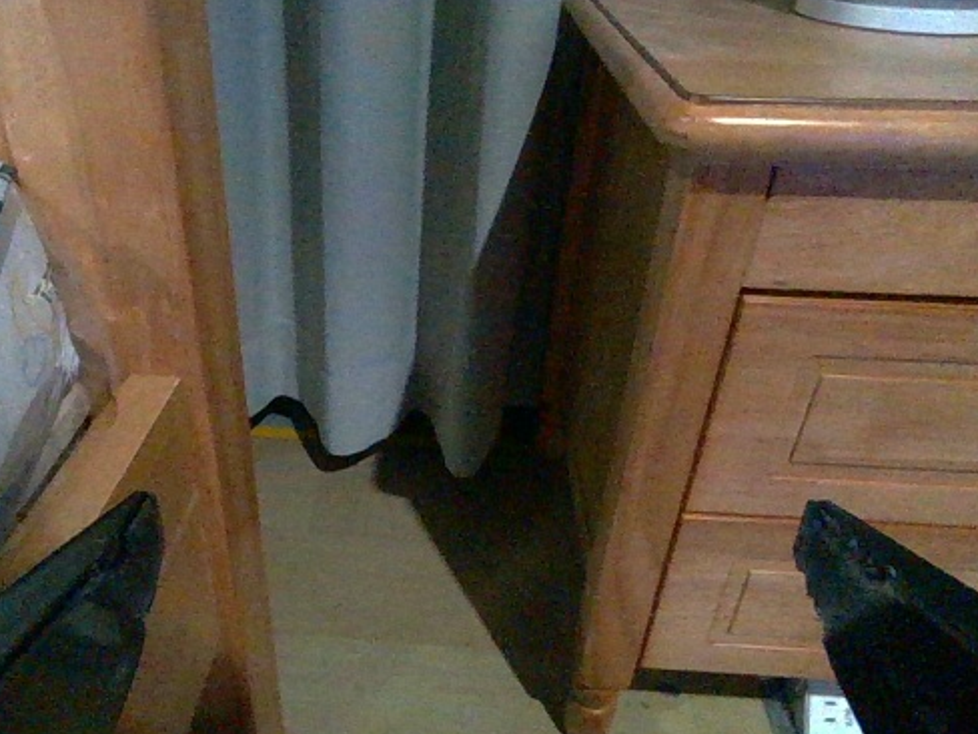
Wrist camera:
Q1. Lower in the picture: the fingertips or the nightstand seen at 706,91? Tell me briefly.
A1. The fingertips are lower in the picture.

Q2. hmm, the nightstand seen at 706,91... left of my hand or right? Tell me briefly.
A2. That's right.

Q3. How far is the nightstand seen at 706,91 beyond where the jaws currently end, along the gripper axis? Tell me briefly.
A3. About 27.2 cm, forward only.

